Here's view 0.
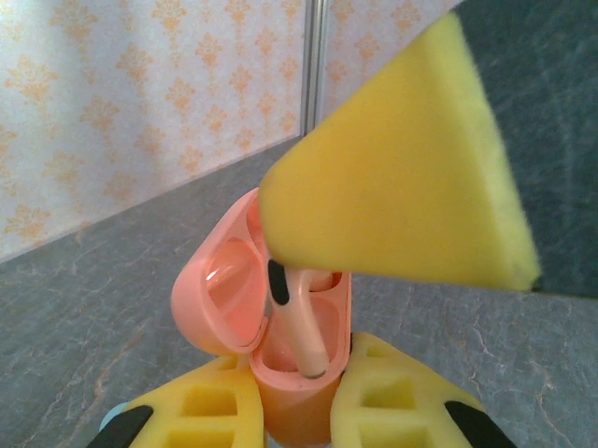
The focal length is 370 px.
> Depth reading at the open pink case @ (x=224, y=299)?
7.5 cm
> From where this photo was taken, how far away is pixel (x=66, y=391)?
36.2 cm
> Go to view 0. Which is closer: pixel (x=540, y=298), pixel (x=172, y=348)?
pixel (x=172, y=348)
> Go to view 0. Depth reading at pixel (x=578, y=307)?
48.0 cm
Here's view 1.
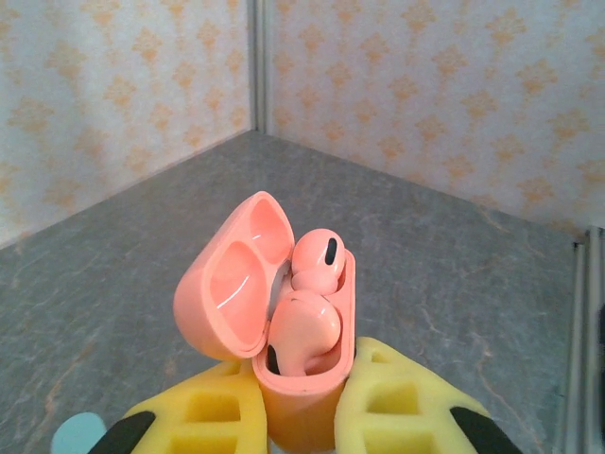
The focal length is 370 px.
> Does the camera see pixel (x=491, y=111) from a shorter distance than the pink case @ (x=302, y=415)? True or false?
false
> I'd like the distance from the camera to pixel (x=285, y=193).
68.8 cm
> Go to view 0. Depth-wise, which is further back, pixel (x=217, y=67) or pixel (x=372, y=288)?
pixel (x=217, y=67)
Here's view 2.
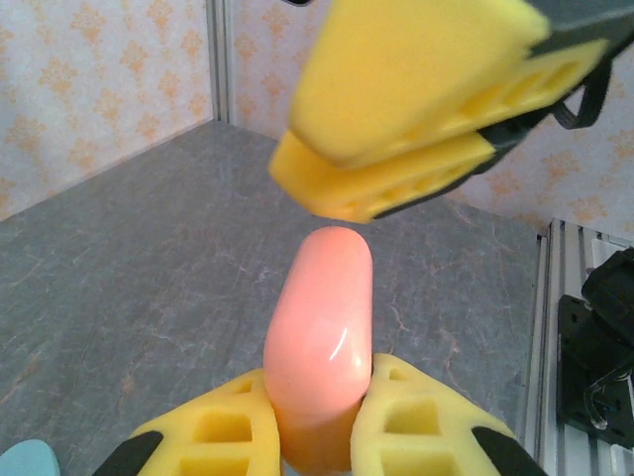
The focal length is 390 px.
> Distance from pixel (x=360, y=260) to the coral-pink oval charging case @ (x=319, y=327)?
2.9 cm
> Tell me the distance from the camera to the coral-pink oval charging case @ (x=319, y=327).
7.2 cm
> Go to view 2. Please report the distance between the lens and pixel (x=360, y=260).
9.6 cm
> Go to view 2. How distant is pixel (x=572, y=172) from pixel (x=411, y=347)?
44.2 cm
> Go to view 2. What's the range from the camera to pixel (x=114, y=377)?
38.8 cm
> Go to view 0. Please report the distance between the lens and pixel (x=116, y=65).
53.6 cm
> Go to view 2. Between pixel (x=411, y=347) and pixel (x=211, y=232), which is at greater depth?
pixel (x=211, y=232)
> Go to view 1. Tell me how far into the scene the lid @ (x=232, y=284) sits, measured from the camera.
8.1 cm
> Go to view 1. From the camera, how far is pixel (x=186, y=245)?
55.8 cm
